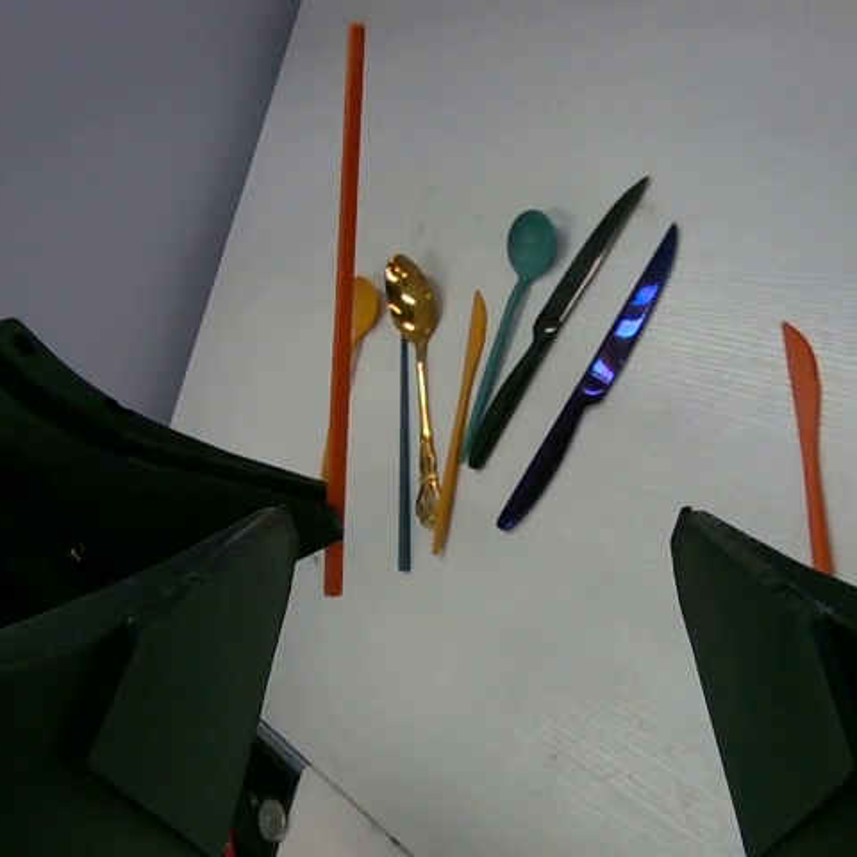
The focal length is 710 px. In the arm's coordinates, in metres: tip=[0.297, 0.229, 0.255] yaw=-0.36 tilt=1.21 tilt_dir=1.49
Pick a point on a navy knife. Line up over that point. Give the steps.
Navy knife: at (590, 391)
Spot straight below the gripper: (794, 576)
Gap right in the image ≈ -0.104 m
Gap up in the image ≈ 0.115 m
Image right, in the arm's axes = (cos(yaw), sin(yaw)) = (cos(-0.36), sin(-0.36)) = (0.936, -0.352)
Image up, in the arm's axes = (-sin(yaw), cos(yaw)) = (0.352, 0.936)
Move = gap right * image right + gap up * image up = -0.104 * (0.936, -0.352) + 0.115 * (0.352, 0.936) = (-0.057, 0.144) m
New position = tip + move = (0.297, 0.229) + (-0.057, 0.144) = (0.240, 0.373) m
Length of the move = sqrt((-0.057)^2 + 0.144^2) = 0.155 m
Lined up to begin with (within 0.02 m)? 0.155 >= 0.02, so no
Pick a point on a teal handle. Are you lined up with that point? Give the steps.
Teal handle: at (515, 299)
Spot straight below the gripper: (794, 576)
Gap right in the image ≈ -0.156 m
Gap up in the image ≈ 0.189 m
Image right, in the arm's axes = (cos(yaw), sin(yaw)) = (cos(-0.36), sin(-0.36)) = (0.936, -0.352)
Image up, in the arm's axes = (-sin(yaw), cos(yaw)) = (0.352, 0.936)
Move = gap right * image right + gap up * image up = -0.156 * (0.936, -0.352) + 0.189 * (0.352, 0.936) = (-0.079, 0.232) m
New position = tip + move = (0.297, 0.229) + (-0.079, 0.232) = (0.218, 0.461) m
Length of the move = sqrt((-0.079)^2 + 0.232^2) = 0.245 m
Lined up (within 0.02 m)? 0.245 >= 0.02, so no
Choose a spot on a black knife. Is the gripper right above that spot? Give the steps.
Black knife: at (554, 311)
Spot straight below the gripper: (794, 576)
Gap right in the image ≈ -0.127 m
Gap up in the image ≈ 0.173 m
Image right, in the arm's axes = (cos(yaw), sin(yaw)) = (cos(-0.36), sin(-0.36)) = (0.936, -0.352)
Image up, in the arm's axes = (-sin(yaw), cos(yaw)) = (0.352, 0.936)
Move = gap right * image right + gap up * image up = -0.127 * (0.936, -0.352) + 0.173 * (0.352, 0.936) = (-0.058, 0.207) m
New position = tip + move = (0.297, 0.229) + (-0.058, 0.207) = (0.239, 0.436) m
Length of the move = sqrt((-0.058)^2 + 0.207^2) = 0.215 m
Lined up (within 0.02 m)? 0.215 >= 0.02, so no
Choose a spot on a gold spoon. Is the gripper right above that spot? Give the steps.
Gold spoon: at (411, 304)
Spot straight below the gripper: (794, 576)
Gap right in the image ≈ -0.237 m
Gap up in the image ≈ 0.204 m
Image right, in the arm's axes = (cos(yaw), sin(yaw)) = (cos(-0.36), sin(-0.36)) = (0.936, -0.352)
Image up, in the arm's axes = (-sin(yaw), cos(yaw)) = (0.352, 0.936)
Move = gap right * image right + gap up * image up = -0.237 * (0.936, -0.352) + 0.204 * (0.352, 0.936) = (-0.150, 0.274) m
New position = tip + move = (0.297, 0.229) + (-0.150, 0.274) = (0.147, 0.503) m
Length of the move = sqrt((-0.150)^2 + 0.274^2) = 0.312 m
Lined up (within 0.02 m)? 0.312 >= 0.02, so no
